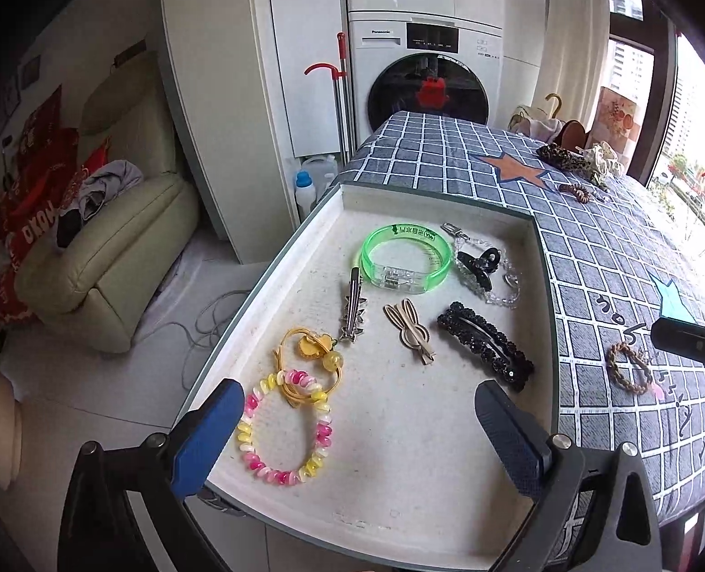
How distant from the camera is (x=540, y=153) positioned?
1.383ft

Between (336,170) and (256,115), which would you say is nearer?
(256,115)

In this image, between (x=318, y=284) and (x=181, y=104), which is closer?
(x=318, y=284)

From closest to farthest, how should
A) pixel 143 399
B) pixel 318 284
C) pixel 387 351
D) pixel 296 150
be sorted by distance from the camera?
pixel 387 351 < pixel 318 284 < pixel 143 399 < pixel 296 150

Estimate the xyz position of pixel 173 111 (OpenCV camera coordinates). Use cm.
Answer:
(-66.2, -65.7, 72.1)

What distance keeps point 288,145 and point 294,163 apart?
105mm

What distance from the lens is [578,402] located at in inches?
5.62

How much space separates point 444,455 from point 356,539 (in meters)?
0.07

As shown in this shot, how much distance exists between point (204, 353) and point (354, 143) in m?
0.95

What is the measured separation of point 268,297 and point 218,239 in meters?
1.18

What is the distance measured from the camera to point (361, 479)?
13.2 cm

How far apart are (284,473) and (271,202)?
894mm

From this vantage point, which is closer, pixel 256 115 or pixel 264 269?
pixel 256 115

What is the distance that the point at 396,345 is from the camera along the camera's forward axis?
188 millimetres

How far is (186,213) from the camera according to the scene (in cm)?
95.5

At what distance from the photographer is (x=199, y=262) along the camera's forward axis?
1.12 metres

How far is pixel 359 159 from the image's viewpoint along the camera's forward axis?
0.41 meters

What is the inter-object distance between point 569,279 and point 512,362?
13.7 centimetres

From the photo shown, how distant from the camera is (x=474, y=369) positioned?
0.562 feet

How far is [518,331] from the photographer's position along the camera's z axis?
0.19 meters

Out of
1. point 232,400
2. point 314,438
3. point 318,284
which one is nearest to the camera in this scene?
point 232,400

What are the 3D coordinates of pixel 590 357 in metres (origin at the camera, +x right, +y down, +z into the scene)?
(0.200, 0.057, 0.165)

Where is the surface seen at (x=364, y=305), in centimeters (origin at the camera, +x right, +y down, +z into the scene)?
(0.9, 1.5, 21.3)
